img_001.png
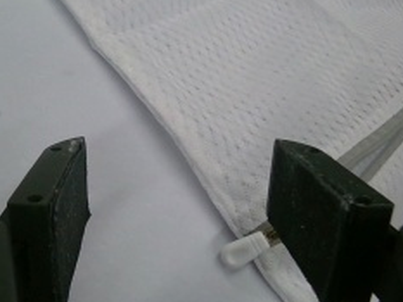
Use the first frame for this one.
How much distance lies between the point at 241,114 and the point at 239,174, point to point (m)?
0.035 meters
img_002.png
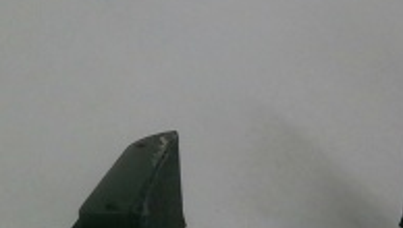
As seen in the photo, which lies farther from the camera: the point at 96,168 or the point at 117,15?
the point at 117,15
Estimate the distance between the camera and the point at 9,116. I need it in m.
0.187 meters
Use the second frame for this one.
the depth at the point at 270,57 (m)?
0.165 meters
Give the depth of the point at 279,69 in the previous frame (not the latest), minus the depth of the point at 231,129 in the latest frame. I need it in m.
0.079 meters
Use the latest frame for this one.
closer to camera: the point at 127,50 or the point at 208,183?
the point at 208,183
